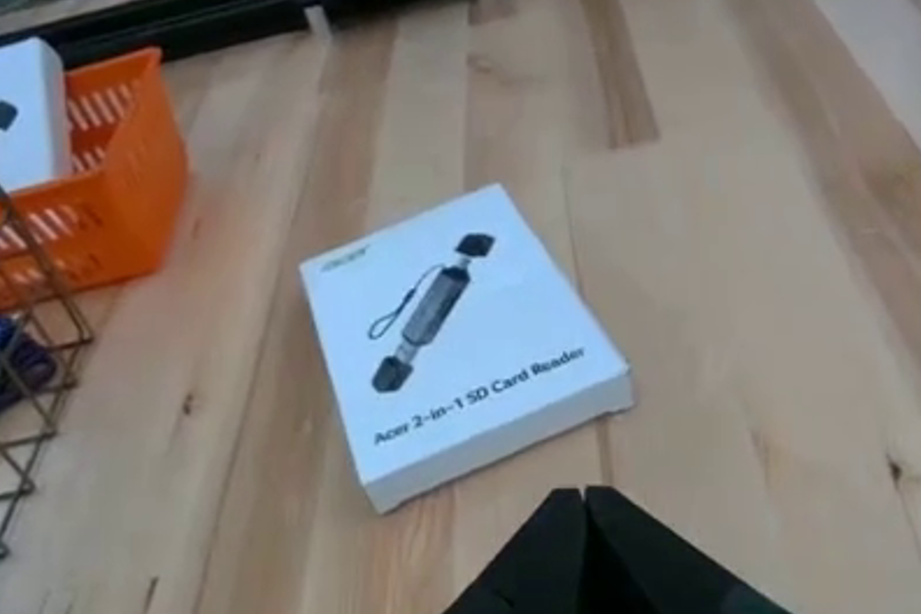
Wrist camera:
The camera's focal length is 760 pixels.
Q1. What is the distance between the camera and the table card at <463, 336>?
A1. The table card at <463, 336> has a depth from the camera of 0.244 meters.

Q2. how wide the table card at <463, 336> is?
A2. The table card at <463, 336> is roughly 0.083 meters across.

